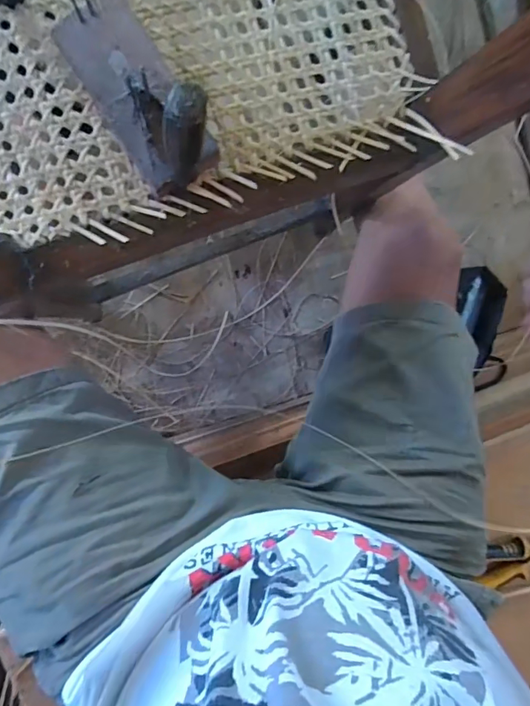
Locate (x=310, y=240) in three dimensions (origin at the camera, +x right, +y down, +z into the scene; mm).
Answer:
(78, -193, 796)

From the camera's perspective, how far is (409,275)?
483 mm

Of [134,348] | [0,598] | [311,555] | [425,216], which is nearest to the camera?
[311,555]

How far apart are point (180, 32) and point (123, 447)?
349mm

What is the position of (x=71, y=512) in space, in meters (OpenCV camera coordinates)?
(-0.169, 0.140, 0.404)

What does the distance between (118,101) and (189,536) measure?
0.348m

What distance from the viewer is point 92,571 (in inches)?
15.00

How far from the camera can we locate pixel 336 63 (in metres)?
0.366

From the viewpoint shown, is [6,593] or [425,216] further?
[425,216]

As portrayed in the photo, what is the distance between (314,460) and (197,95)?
32.9cm

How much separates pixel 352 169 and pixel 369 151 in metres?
0.019

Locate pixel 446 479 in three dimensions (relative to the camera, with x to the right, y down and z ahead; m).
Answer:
(0.169, 0.118, 0.430)

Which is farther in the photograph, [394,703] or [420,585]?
[420,585]

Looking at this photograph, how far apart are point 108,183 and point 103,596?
330 mm

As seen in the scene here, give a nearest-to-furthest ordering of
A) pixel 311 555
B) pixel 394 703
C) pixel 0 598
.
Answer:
pixel 394 703 → pixel 311 555 → pixel 0 598

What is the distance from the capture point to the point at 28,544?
393 mm

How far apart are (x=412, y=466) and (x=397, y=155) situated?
0.890 feet

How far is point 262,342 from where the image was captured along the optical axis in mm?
806

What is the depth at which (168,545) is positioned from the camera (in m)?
0.400

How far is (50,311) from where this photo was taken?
72.0 cm

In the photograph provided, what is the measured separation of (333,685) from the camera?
9.75 inches

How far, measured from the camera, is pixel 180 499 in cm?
42.7
